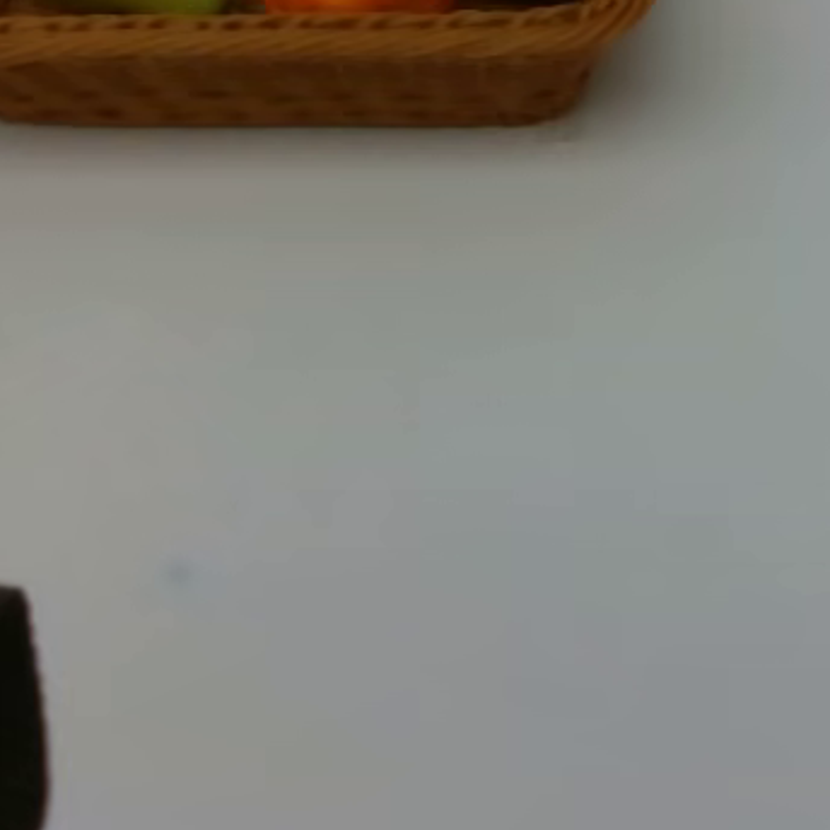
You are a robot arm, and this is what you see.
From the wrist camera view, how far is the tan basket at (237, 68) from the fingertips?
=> The gap is 43.1 cm.
